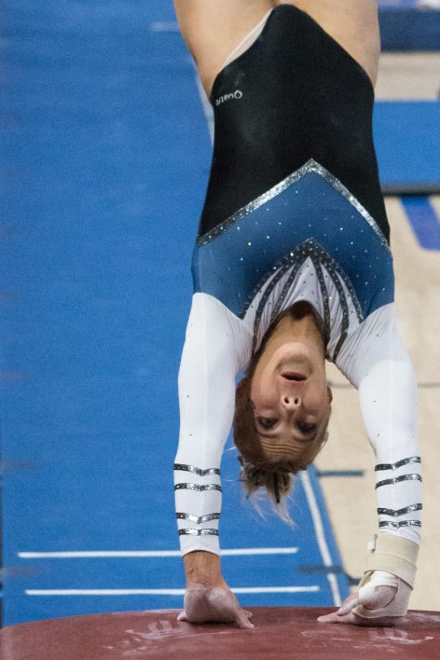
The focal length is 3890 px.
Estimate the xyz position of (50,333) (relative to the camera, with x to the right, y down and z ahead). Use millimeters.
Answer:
(-495, 10, 11406)

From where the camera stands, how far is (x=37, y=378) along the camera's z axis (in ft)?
35.3

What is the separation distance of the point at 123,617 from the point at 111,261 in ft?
23.0

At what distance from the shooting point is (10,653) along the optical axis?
17.2 feet

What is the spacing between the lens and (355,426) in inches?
413

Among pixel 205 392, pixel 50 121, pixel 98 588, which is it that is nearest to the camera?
pixel 205 392

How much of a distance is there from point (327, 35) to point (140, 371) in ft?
12.3

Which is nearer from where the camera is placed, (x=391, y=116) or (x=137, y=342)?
(x=137, y=342)

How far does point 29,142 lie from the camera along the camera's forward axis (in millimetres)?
15439

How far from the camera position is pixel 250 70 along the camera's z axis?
7026mm

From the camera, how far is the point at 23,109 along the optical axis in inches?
644

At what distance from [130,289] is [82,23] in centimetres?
740

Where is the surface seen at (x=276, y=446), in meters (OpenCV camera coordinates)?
(0.09, 0.18, 5.96)

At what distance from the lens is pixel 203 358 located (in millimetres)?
5981

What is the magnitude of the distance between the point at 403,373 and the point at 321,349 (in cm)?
14

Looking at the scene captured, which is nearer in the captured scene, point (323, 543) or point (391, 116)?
point (323, 543)

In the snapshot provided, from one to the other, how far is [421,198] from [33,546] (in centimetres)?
563

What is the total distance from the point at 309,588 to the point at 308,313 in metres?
2.14

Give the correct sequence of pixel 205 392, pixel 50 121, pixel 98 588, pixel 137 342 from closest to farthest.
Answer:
pixel 205 392 → pixel 98 588 → pixel 137 342 → pixel 50 121

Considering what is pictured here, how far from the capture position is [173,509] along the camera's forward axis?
9160mm

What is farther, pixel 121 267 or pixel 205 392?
pixel 121 267

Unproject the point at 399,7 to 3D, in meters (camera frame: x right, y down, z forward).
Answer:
(0.89, -1.60, 19.36)

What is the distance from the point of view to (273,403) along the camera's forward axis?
5.95 meters
